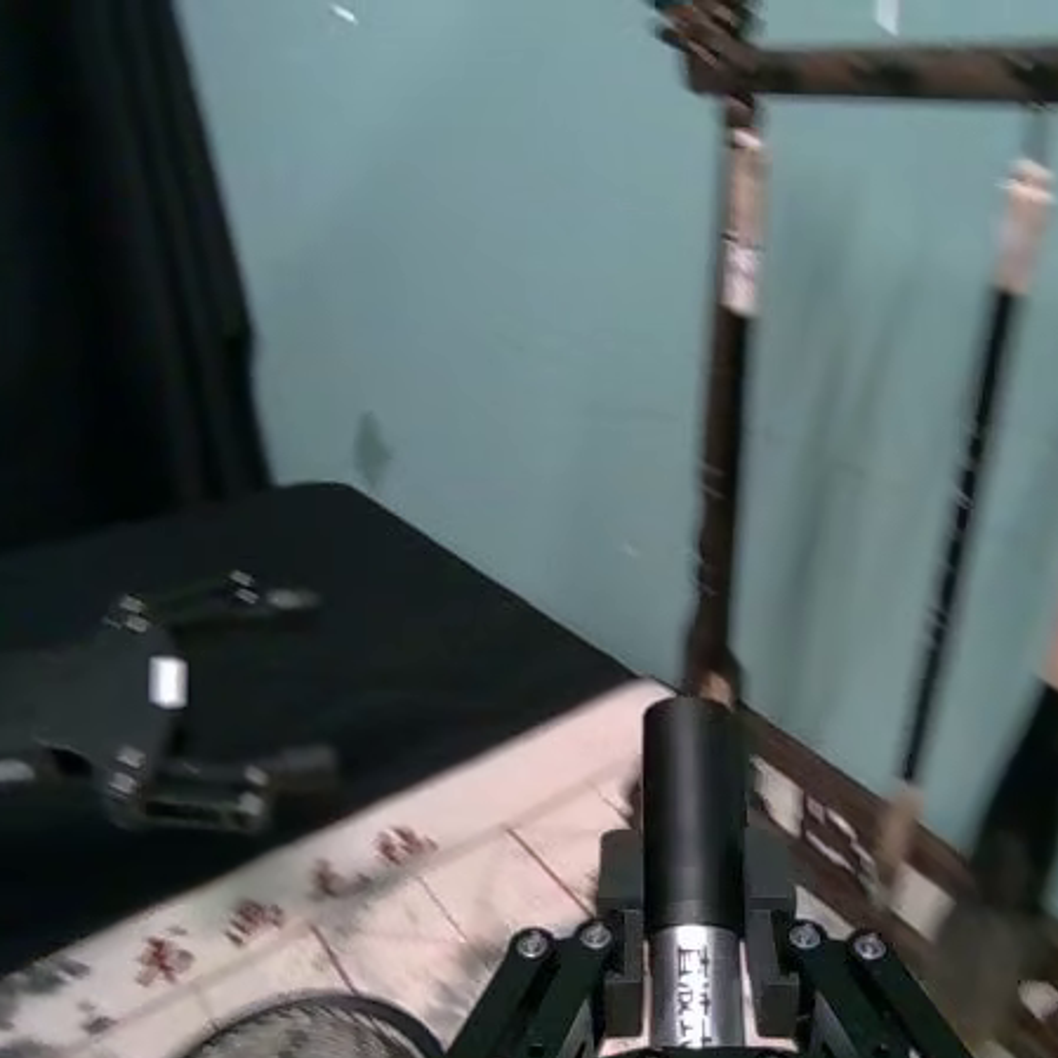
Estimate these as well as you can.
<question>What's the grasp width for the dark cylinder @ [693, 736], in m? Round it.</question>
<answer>0.02 meters</answer>
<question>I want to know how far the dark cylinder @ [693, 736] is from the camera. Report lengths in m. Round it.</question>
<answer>0.17 meters</answer>
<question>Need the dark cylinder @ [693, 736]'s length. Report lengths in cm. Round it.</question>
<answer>4 centimeters</answer>
